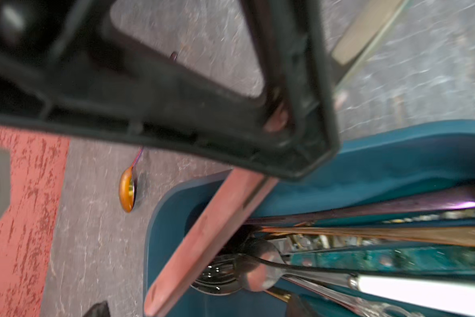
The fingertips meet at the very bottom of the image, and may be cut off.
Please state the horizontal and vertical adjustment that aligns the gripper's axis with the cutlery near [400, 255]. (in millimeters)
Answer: right: 118, then down: 30
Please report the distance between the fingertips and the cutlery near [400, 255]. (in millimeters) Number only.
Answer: 134
